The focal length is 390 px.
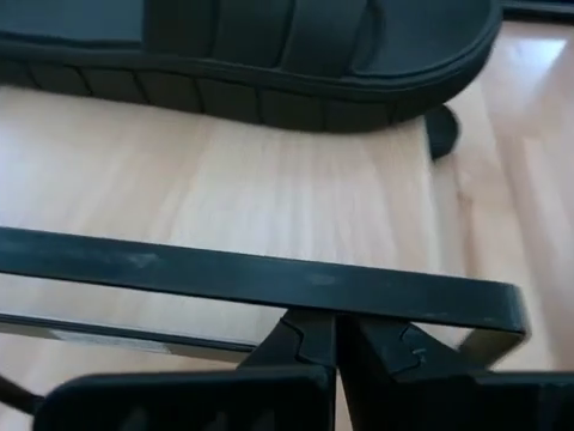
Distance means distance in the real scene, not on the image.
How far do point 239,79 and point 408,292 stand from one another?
106 mm

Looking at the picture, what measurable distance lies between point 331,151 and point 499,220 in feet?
0.745

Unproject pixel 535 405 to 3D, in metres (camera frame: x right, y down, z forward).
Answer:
(0.023, 0.017, 0.034)

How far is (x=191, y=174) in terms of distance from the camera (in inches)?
6.02

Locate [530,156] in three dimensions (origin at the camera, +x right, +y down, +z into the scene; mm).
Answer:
(238, -58, 371)

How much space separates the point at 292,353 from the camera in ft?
0.205

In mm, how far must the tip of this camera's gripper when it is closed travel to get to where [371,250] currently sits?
29

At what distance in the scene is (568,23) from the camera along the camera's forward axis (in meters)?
0.554

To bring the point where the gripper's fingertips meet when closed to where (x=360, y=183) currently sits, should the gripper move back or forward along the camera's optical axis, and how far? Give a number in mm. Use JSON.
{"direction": "forward", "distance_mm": 41}

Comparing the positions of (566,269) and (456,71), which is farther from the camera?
(566,269)

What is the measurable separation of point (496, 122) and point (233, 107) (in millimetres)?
350

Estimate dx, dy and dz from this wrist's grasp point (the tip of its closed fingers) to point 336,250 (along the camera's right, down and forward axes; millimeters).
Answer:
(4, -8, 23)

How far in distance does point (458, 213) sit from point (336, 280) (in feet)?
0.911

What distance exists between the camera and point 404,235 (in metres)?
0.136

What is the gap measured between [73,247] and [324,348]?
5.7 centimetres

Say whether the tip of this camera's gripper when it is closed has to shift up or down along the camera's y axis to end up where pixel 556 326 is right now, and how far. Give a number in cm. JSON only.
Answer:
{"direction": "down", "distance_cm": 5.6}

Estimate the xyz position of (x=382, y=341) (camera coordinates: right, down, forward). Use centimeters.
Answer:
(1.7, 2.2, 6.7)

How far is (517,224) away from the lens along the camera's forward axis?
0.316 metres

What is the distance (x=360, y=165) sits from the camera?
0.509ft

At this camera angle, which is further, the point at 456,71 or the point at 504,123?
the point at 504,123

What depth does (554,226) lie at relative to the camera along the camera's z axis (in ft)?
1.029

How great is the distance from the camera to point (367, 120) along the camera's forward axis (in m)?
0.157

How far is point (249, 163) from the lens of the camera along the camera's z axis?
0.512ft

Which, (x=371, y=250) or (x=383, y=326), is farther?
(x=371, y=250)

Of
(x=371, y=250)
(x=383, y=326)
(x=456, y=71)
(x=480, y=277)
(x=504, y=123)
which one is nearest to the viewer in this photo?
(x=383, y=326)

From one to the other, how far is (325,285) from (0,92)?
0.631 ft

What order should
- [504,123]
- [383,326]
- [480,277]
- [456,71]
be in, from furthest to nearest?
[504,123], [480,277], [456,71], [383,326]
